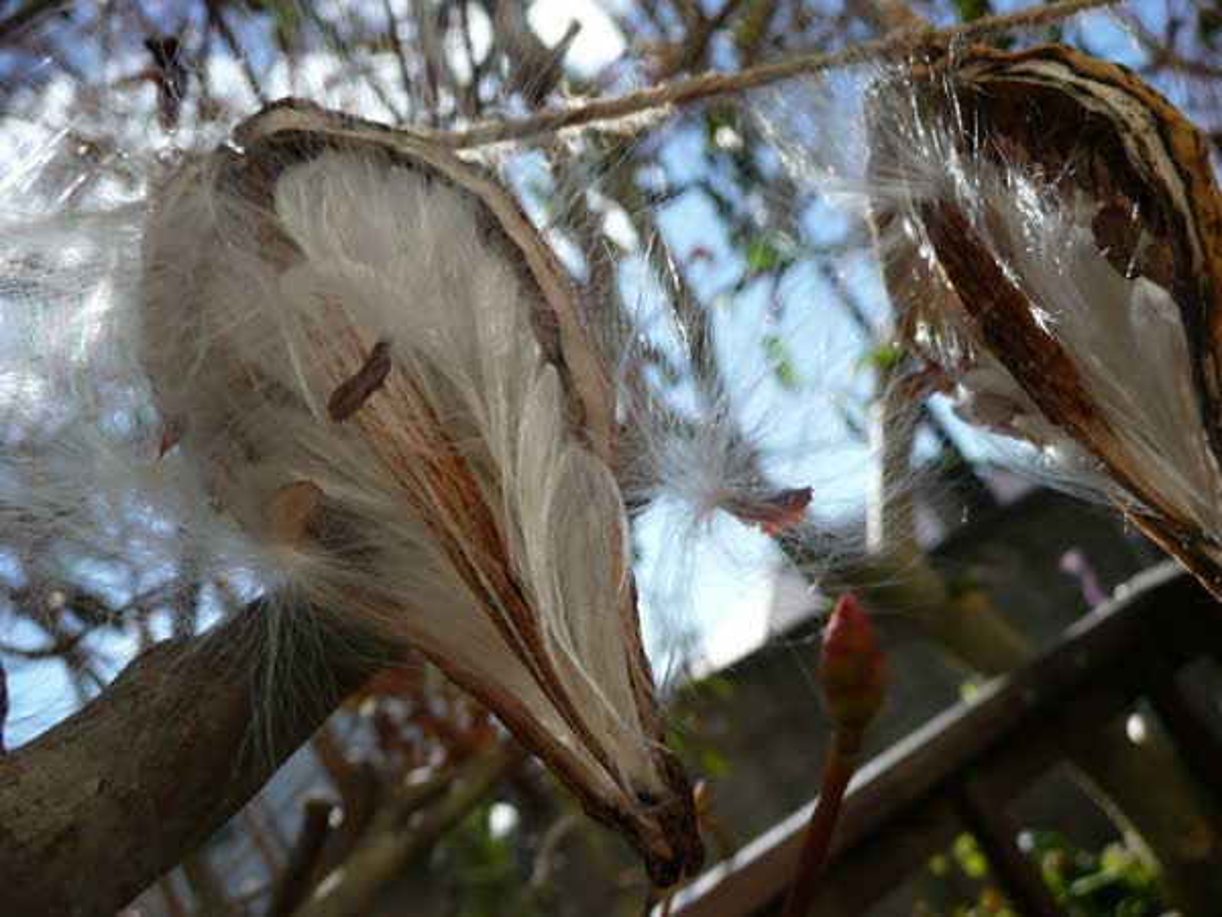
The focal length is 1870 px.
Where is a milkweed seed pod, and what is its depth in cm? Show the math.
Pixel: (416, 430)
Endpoints: (233, 143), (697, 865)
Apparent size = √((697 − 233)² + (865 − 143)²) = 858 px
Physical size ≈ 9.2 cm
Distance = focal length × physical size / apparent size = 1870 × 9.2 / 858 = 20.1 cm
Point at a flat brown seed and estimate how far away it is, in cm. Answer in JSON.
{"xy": [361, 384], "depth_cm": 18.7}
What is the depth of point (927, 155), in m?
0.234
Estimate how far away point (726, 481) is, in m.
0.226
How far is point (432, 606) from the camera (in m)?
0.196
